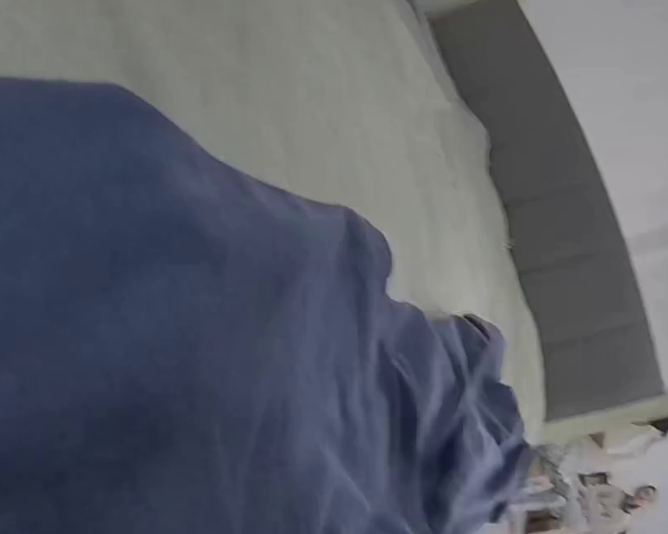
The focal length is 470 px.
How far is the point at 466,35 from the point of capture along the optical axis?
1070mm

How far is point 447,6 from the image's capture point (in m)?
1.092

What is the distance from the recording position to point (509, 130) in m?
1.026

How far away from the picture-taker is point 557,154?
0.989m

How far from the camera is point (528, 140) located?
39.81 inches

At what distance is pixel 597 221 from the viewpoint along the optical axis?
954 mm

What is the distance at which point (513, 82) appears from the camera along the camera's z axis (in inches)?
40.39

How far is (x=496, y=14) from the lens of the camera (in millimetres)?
1047
